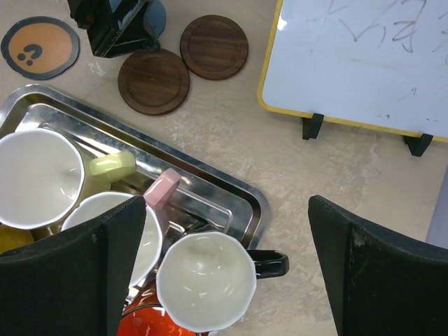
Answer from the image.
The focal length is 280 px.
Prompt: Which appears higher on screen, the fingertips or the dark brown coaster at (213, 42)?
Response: The dark brown coaster at (213, 42)

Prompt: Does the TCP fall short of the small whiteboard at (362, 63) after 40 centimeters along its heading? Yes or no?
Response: No

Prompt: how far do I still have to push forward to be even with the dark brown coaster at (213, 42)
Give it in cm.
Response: 27.9 centimeters

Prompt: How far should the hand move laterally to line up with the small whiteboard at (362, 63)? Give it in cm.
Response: Right 15.6 centimeters

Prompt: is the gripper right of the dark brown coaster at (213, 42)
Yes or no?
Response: Yes

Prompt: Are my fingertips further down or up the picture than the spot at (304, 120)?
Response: Down

